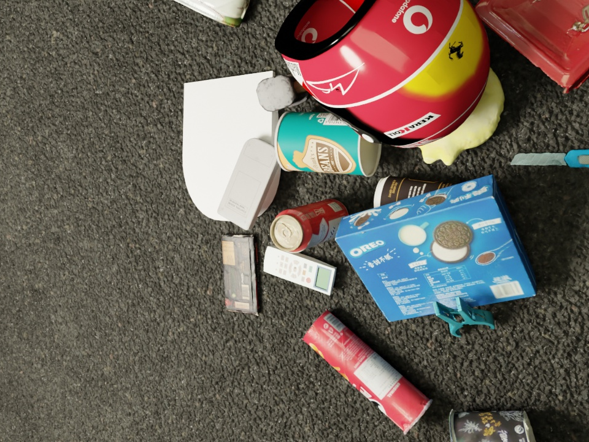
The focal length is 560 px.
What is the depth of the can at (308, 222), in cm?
89.9
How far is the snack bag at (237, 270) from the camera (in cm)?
106.9
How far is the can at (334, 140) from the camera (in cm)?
90.1
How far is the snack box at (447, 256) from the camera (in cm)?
82.9
